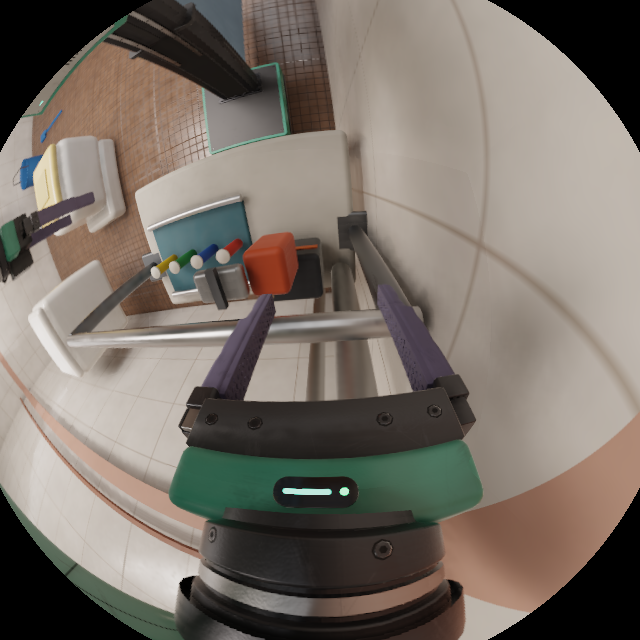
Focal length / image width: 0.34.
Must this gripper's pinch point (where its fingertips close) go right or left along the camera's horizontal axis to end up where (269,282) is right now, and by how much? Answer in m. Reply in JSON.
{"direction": "left", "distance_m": 0.074}

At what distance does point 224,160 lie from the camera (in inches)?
14.59

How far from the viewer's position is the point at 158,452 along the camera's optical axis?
612 millimetres

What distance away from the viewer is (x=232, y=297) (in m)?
0.282

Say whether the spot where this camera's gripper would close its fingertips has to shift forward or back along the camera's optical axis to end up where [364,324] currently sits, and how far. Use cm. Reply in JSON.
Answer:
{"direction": "forward", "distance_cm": 2.0}

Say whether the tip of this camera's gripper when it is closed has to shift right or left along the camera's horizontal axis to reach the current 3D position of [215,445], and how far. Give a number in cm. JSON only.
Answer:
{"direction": "left", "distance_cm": 3.4}

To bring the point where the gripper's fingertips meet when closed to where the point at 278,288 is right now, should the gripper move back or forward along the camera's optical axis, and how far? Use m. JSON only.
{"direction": "forward", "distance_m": 0.131}

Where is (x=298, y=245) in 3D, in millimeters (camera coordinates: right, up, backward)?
(-45, 156, -437)

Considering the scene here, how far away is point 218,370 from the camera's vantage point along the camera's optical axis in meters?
0.092

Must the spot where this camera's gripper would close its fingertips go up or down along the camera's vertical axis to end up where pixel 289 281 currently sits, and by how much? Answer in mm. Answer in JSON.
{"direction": "up", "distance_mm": 37}

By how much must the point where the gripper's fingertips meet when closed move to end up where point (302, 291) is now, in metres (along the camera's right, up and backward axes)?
(-0.038, 0.039, -0.255)

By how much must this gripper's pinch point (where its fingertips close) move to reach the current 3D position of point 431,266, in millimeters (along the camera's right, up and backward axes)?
(96, 31, -6)

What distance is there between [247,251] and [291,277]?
7.5 centimetres

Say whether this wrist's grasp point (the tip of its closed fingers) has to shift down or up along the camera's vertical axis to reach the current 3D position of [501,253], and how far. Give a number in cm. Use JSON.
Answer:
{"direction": "up", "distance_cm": 1.8}

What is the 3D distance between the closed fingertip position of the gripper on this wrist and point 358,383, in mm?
119

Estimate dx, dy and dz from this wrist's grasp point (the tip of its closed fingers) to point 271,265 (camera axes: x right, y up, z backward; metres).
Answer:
(-0.068, 0.056, -0.110)

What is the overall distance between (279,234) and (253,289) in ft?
0.331

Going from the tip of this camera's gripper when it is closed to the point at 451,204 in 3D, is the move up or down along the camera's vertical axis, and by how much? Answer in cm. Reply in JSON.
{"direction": "up", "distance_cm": 6.5}

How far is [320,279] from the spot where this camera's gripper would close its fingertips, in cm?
25.1

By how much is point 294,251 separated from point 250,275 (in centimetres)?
9.2
